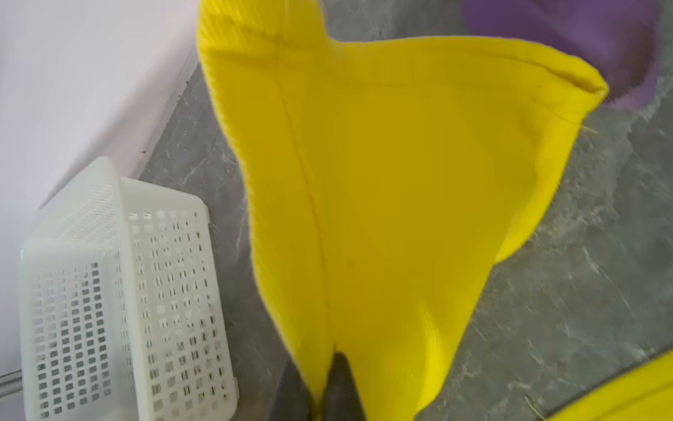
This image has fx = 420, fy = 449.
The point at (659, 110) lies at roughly 19 centimetres from the camera.
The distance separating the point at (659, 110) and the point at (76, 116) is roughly 50 centimetres.
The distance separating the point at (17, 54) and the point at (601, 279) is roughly 47 centimetres.
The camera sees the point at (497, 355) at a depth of 25 centimetres.
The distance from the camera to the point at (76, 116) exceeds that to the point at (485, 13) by 23 centimetres.
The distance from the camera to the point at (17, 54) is 35 centimetres.
